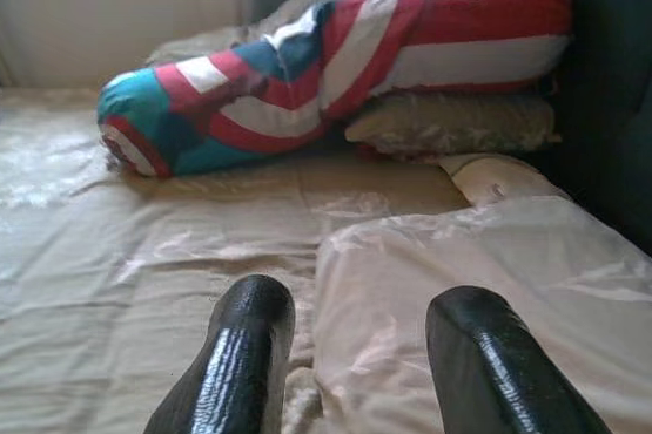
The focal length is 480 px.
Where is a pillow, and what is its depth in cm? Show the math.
Pixel: (402, 123)
Endpoints: (350, 124), (553, 124)
Apparent span = 553 - 350 = 203 px
Actual span ~ 41.1 cm
Distance from the camera = focal length * actual span / apparent span = 480 * 41.1 / 203 = 97.2 cm
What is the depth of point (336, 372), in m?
0.45
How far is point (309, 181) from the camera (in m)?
0.91
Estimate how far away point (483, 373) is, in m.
0.07
